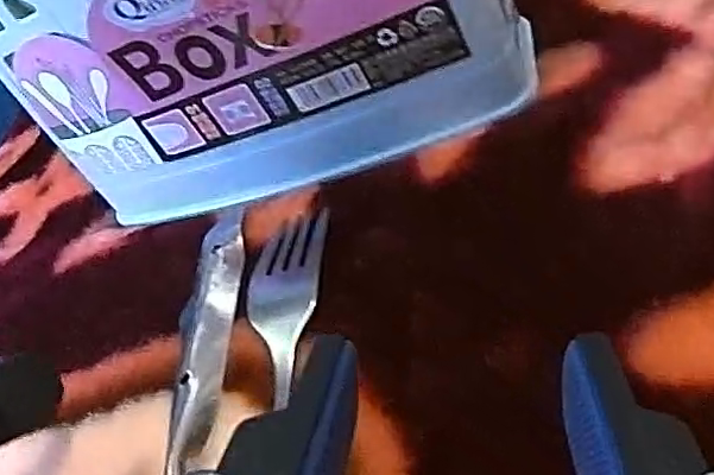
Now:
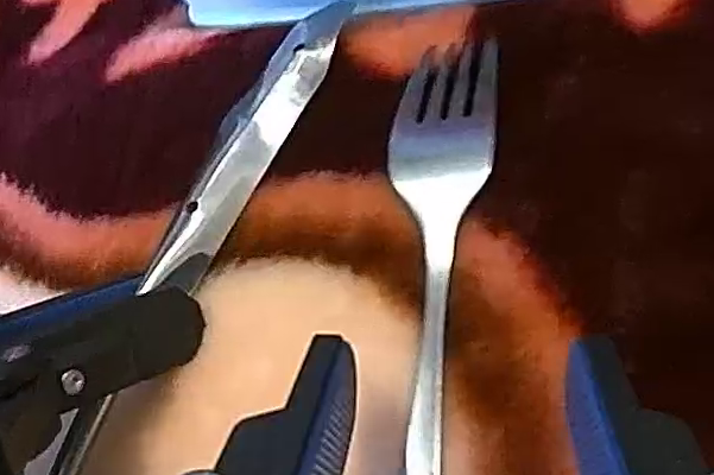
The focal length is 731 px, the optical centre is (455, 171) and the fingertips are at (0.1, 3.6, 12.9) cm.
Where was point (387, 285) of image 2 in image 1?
[250, 398]
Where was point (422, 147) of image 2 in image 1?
[270, 294]
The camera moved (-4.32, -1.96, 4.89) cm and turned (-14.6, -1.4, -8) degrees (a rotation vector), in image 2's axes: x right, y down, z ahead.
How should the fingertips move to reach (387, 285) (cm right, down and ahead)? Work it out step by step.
Match in image 1: (250, 398)
Lens distortion: too large to triangulate
Estimated depth: about 15.3 cm
Right of the camera = (x - centre x) * depth / focal length = (387 - 455) * 15.3 / 731 = -1.4 cm
Down from the camera = (y - centre y) * depth / focal length = (285 - 171) * 15.3 / 731 = 2.4 cm
From the fingertips = (right, down, depth) - fingertips = (-1.4, 2.4, 15.3) - (0.1, 3.6, 12.9) = (-1.5, -1.2, 2.4) cm
Between the fingers? no
